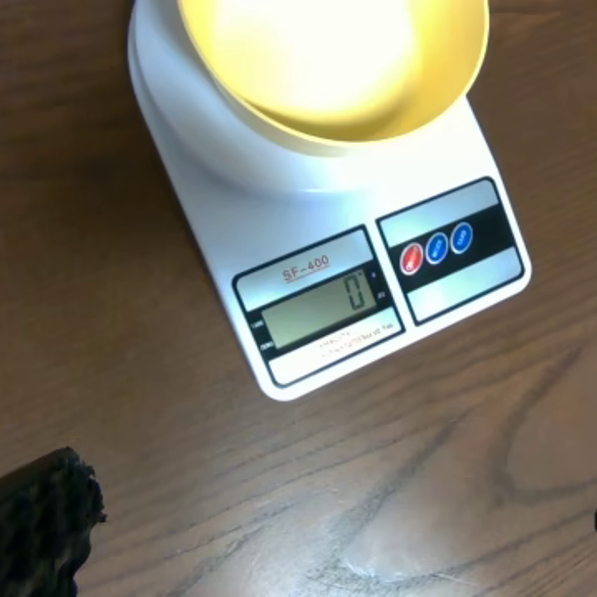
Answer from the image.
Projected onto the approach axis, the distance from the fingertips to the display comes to 15.5cm.
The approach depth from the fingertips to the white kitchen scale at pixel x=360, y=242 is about 16.9cm.
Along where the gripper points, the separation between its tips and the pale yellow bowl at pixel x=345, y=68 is 18.6cm.
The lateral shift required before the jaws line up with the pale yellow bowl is 0.3cm left.
